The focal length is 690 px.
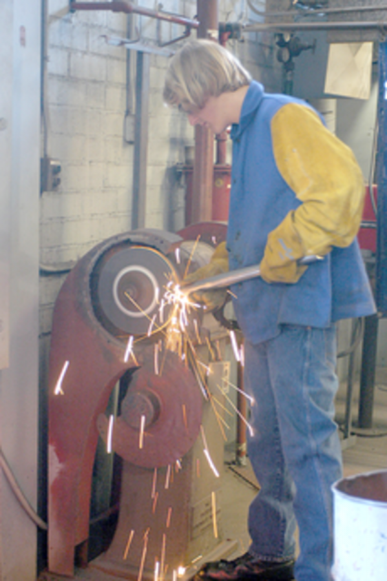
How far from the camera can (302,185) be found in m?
1.72

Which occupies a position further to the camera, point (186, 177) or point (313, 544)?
point (186, 177)

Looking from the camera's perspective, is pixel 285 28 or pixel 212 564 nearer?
pixel 212 564

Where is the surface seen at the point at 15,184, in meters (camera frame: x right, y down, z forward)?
(-0.57, -0.34, 2.20)

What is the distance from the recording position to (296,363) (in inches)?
73.0

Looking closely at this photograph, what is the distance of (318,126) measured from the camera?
1.75 metres

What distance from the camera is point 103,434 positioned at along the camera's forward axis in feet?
7.45

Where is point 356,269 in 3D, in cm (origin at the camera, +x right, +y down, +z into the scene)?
(45, -6, 189)

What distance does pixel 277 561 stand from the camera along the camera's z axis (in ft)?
7.08

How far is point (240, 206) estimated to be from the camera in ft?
6.52

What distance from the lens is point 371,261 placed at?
3697 mm

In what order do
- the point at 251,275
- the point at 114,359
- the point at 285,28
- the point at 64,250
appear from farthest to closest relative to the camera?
the point at 285,28
the point at 64,250
the point at 114,359
the point at 251,275

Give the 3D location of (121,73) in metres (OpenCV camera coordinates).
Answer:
(-0.30, -0.92, 2.93)

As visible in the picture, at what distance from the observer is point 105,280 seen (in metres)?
2.18

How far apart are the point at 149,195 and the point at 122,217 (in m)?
0.28

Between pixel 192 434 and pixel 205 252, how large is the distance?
2.11 feet

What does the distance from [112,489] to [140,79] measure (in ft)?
5.67

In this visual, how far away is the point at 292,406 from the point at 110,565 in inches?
40.4

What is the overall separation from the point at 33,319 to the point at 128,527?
0.81 m

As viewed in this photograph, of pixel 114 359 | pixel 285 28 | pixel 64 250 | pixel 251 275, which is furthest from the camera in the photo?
pixel 285 28

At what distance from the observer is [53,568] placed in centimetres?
239

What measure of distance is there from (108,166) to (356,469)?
1.96 m

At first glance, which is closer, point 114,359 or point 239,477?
point 114,359
